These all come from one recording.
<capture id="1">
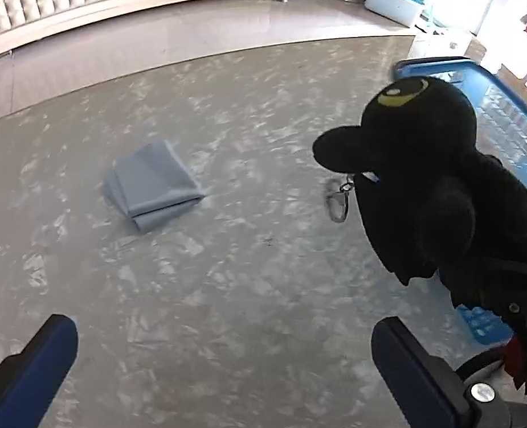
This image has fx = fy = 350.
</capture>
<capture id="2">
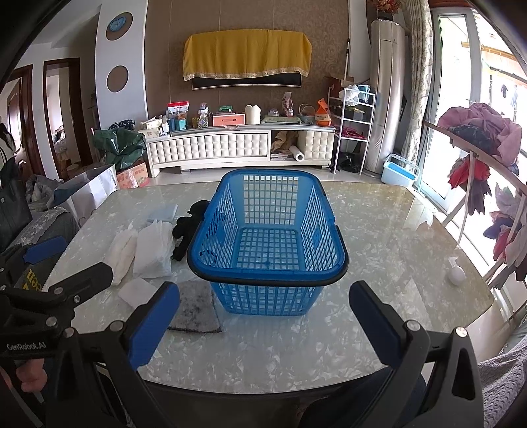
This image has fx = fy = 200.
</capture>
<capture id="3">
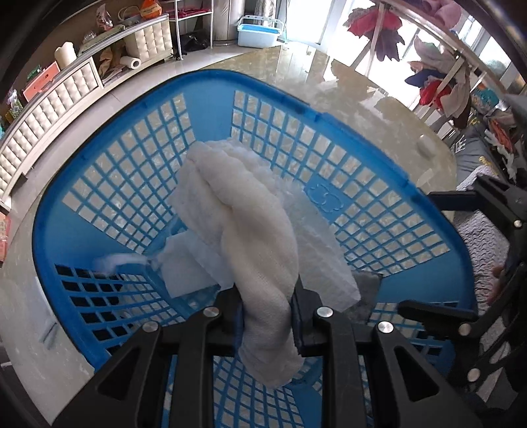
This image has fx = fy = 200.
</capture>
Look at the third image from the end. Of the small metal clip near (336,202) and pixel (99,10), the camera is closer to the small metal clip near (336,202).
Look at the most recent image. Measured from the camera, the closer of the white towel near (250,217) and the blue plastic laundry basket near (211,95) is the white towel.
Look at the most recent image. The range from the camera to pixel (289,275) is 0.095 meters.
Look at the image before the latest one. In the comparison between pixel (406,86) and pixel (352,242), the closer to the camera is pixel (352,242).
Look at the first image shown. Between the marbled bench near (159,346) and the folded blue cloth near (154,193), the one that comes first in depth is the marbled bench.
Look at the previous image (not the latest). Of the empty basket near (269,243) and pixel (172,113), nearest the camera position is the empty basket near (269,243).
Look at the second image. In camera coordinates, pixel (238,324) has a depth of 0.272 meters.
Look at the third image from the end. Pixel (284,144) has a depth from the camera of 0.366 meters.
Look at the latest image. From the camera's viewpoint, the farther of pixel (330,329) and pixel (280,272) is pixel (280,272).
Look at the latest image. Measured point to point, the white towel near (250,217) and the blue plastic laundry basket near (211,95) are 0.106 meters apart.
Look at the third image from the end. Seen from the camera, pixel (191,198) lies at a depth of 0.301 meters.
